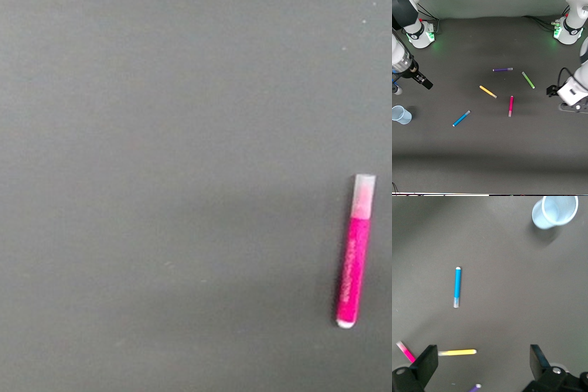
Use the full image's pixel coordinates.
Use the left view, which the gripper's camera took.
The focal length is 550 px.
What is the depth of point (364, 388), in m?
0.502
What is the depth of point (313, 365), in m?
0.492
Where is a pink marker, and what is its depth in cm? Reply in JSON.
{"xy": [354, 251], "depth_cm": 45.7}
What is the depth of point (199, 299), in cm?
46.8
